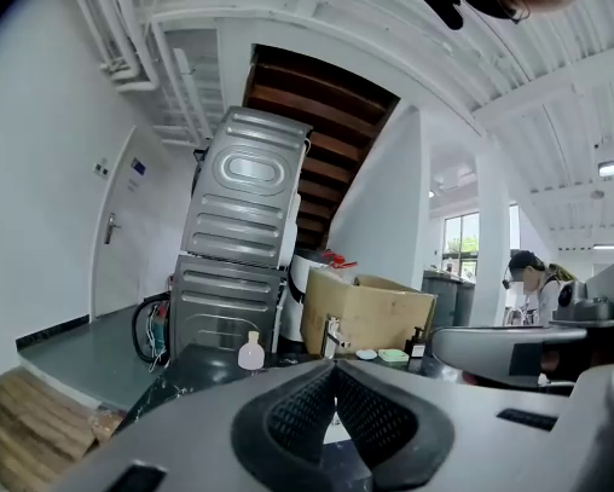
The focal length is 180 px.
1. Find the distance between the surface at (252,281) and the surface at (453,243). Report lengths in millimeters.
The vector from the surface at (252,281) to the surface at (453,243) has a length of 4340 mm.
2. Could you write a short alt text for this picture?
A wide-angle view past a gripper's dark fingertips shows a room with white walls, a cardboard box and a wooden staircase.
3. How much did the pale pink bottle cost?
Can't tell from the photo.
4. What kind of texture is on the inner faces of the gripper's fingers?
A dark, grid-like mesh texture.
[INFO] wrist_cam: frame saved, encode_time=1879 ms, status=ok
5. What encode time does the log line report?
The log line reports an encode time of 1879 ms.
6. The bottle at (252,352) and the surface at (332,329): distance in millimeters?
The bottle at (252,352) and the surface at (332,329) sit about 285 mm from each other.
7. please estimate depth for the surface at (332,329)
Report lengths in millimeters.
The camera sees the surface at (332,329) at a depth of 600 mm.
8. camera to the bottle at (252,352) distance pls
Report lengths in millimeters.
Measured from the camera, the bottle at (252,352) is 472 mm away.
